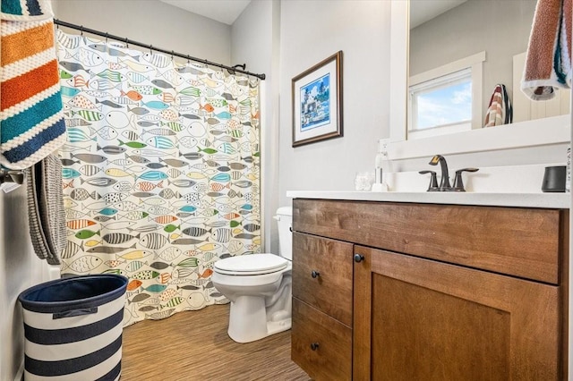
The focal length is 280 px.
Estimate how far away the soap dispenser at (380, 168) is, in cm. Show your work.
Opposite edges: (381, 139), (380, 191)
Physical span ≈ 26.4 cm
Span in the image = √((381 − 380)² + (191 − 139)²) = 52 px
Distance = focal length × physical span / span in the image = 280 × 26.4 / 52 = 142.2 cm
